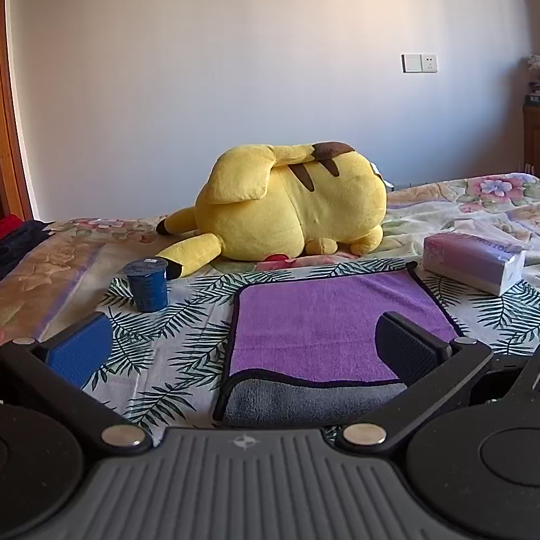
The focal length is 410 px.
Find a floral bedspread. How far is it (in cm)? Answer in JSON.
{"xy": [67, 275], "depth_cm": 72.0}
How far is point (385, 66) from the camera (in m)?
1.638
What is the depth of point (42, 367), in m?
0.080
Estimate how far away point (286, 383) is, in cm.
36.1
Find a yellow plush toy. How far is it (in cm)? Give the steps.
Pixel: (290, 200)
Edge pixels: (262, 145), (276, 254)
Apparent size = √((276 - 262)² + (254 - 145)²) = 110 px
True size ≈ 21.2 cm
Distance = focal length × true size / apparent size = 410 × 21.2 / 110 = 79.0 cm
